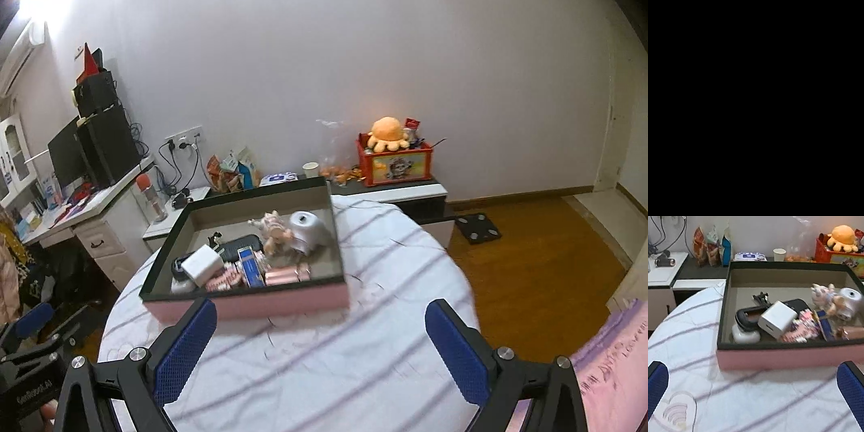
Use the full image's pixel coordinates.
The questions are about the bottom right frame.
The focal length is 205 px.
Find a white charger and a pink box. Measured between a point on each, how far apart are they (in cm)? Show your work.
White charger: pixel (775, 319), depth ≈ 30.1 cm
Pink box: pixel (805, 356), depth ≈ 27.5 cm
Offset across the image ≈ 6.5 cm
Depth offset = 30.1 - 27.5 = 2.6 cm
Total distance = sqrt(offset across the image^2 + depth offset^2) = sqrt(6.5^2 + 2.6^2) = 7.0 cm
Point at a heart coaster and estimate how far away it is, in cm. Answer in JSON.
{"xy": [677, 413], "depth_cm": 22.8}
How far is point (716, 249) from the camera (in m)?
1.145
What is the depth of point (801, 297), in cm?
42.8
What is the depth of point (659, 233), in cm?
118.7
